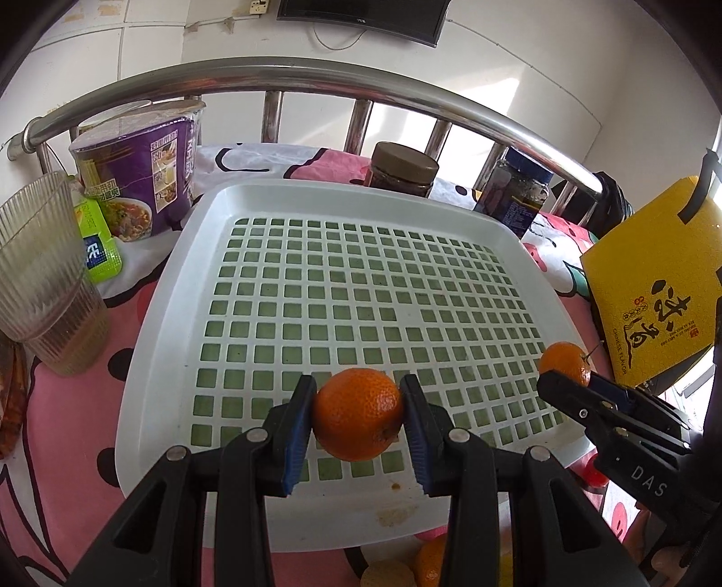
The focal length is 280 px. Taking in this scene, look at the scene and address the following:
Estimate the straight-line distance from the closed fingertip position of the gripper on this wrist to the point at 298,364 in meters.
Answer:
0.035

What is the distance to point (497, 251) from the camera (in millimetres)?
274

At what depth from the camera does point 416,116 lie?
45.33 inches

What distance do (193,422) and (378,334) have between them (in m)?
0.118

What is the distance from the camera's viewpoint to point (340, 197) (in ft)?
0.754

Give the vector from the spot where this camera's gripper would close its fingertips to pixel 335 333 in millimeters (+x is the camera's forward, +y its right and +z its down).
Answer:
(33, -12, -22)

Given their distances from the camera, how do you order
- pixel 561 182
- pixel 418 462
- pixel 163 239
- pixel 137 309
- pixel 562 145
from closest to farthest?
pixel 418 462 < pixel 137 309 < pixel 163 239 < pixel 561 182 < pixel 562 145

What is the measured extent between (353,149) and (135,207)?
1.152ft

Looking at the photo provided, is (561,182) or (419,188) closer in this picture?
(419,188)

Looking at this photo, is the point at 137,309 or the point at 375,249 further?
the point at 375,249

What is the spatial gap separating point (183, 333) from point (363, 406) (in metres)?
0.108

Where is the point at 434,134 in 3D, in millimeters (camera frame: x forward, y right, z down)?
(400, 135, -308)

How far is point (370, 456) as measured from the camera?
0.316ft

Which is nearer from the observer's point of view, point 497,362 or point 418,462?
point 418,462

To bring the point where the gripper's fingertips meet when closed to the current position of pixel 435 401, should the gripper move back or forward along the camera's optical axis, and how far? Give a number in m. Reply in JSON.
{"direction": "forward", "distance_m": 0.019}

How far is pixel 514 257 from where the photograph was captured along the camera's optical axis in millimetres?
257

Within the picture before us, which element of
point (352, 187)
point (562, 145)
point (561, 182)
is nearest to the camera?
point (352, 187)

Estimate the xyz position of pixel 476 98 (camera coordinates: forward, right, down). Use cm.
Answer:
(107.4, 64.9, -116.1)

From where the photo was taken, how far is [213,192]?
0.627 feet

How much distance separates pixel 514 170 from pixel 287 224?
0.248 metres

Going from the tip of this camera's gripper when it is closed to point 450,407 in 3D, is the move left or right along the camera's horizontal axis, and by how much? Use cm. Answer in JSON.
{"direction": "right", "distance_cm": 5.5}

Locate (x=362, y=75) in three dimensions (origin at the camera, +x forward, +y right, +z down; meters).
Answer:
(0.300, 0.008, -0.348)

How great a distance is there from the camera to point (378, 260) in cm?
21.5

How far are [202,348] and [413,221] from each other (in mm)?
212

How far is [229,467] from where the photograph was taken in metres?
0.061

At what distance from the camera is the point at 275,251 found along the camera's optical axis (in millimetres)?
195

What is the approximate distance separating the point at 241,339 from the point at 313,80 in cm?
38.0
